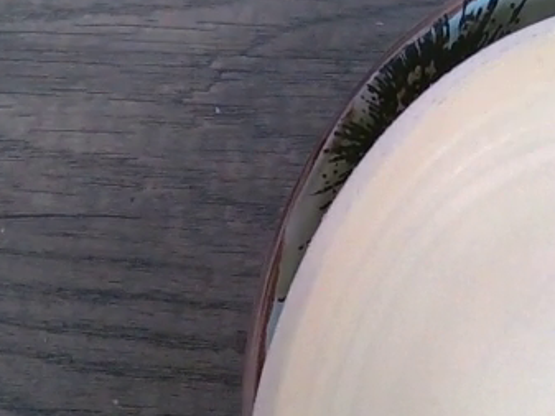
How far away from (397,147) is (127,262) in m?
0.073

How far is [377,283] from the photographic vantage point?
0.396 feet

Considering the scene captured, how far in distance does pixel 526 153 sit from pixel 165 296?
86mm

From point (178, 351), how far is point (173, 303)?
12mm

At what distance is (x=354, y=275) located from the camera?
117mm

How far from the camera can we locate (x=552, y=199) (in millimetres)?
137

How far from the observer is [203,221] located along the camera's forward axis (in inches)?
6.31

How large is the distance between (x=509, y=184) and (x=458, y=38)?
0.032 m

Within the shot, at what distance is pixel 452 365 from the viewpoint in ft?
0.410

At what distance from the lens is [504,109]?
130 millimetres

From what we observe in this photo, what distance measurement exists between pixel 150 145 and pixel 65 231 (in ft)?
0.099

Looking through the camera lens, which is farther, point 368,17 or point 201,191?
point 368,17

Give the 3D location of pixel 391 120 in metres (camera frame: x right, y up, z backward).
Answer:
(0.023, 0.017, -0.132)

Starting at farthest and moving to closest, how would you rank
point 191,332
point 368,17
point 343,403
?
point 368,17
point 191,332
point 343,403

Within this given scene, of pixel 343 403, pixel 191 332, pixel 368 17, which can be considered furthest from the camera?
pixel 368 17

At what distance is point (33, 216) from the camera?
0.504 ft

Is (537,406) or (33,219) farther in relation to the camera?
(33,219)

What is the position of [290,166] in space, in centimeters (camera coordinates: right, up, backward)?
(0.3, 1.0, -16.8)

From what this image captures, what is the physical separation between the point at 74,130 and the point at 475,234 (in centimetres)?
9.8

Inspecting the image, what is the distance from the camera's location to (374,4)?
186 mm

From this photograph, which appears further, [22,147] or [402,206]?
[22,147]

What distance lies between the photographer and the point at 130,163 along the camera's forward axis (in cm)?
16.1

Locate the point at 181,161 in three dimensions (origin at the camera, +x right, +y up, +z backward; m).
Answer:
(-0.024, 0.011, -0.164)
